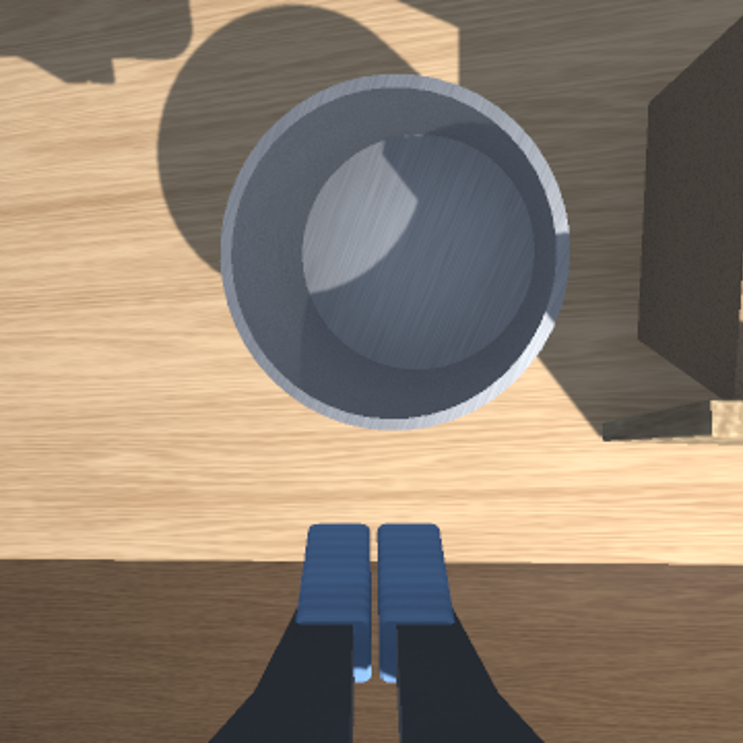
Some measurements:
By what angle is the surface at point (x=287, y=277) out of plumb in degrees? 3°
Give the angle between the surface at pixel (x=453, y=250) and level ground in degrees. 0°
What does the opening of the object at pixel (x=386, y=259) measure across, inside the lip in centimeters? 11.7 cm
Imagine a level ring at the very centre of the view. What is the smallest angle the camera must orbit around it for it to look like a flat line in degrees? 76°
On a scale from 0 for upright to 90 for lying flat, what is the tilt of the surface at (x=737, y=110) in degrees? 0°
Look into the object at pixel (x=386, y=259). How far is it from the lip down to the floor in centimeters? 9.0 cm
